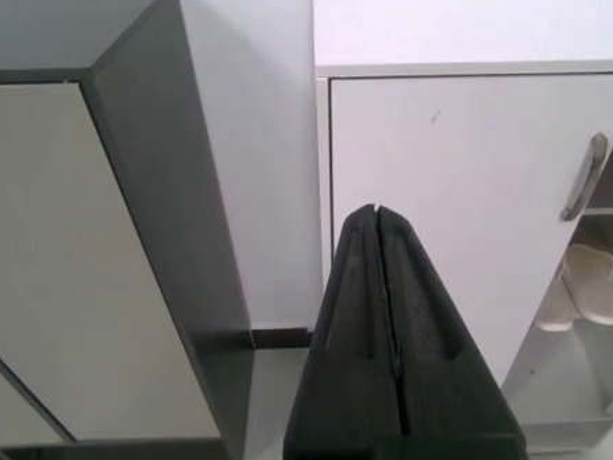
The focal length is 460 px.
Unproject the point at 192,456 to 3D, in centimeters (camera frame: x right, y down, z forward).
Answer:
(-21.1, 42.1, 84.9)

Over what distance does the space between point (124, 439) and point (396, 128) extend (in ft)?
2.281

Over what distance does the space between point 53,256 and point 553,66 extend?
1.644ft

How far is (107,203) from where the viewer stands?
0.444m

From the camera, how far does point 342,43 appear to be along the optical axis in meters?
0.373

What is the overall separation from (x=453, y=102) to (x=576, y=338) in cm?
71.0

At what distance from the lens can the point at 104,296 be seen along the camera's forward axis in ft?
1.747

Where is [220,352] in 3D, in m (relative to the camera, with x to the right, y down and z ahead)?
(-0.140, 0.200, 0.750)

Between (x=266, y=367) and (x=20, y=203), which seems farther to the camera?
(x=266, y=367)

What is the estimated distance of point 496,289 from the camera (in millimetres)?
511

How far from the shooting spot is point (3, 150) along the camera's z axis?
409 millimetres

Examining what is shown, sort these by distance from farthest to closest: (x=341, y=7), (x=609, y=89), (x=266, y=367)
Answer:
(x=266, y=367), (x=341, y=7), (x=609, y=89)

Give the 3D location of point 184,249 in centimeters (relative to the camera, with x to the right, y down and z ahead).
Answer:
(-15.2, 2.5, 58.1)

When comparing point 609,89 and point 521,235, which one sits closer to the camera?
point 609,89

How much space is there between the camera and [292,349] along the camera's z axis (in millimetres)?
1050

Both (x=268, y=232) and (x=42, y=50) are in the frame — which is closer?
(x=42, y=50)

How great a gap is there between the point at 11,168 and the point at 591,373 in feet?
3.053

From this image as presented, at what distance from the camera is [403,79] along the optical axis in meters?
0.355

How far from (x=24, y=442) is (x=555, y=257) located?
0.851m

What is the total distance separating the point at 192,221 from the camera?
2.018 ft

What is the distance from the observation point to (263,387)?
980 millimetres

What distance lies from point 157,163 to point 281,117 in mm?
244

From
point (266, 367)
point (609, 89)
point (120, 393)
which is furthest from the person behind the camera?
point (266, 367)
